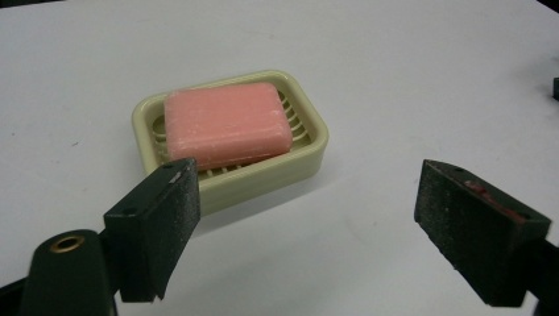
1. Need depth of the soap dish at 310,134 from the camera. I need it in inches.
~8.1 inches
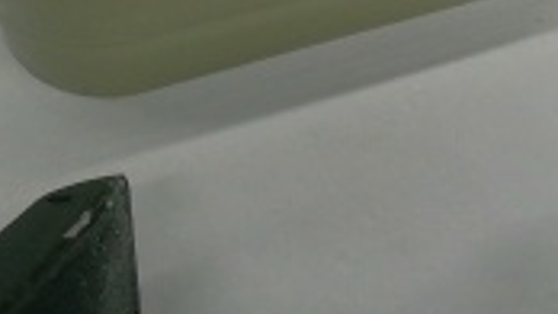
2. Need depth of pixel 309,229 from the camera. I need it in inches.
~4.5 inches
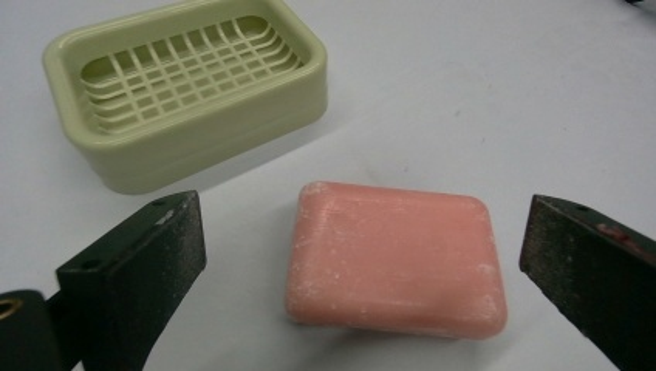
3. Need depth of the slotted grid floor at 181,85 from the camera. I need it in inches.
~6.7 inches
